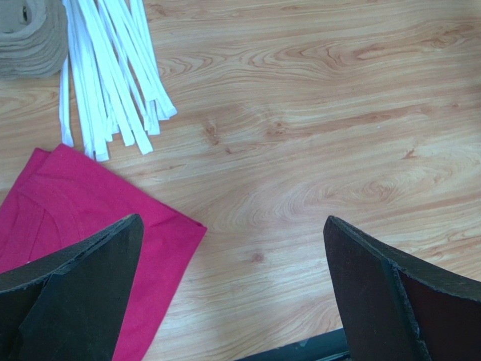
Q1. If the hand keeps moving straight where it points, how far until the fingertips are level with the red cloth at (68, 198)? In cm, please. Round it.
A1. roughly 14 centimetres

Q2. How far must the arm move sideways so the gripper is aligned with the red cloth? In cm, please. Round it.
A2. left 19 centimetres

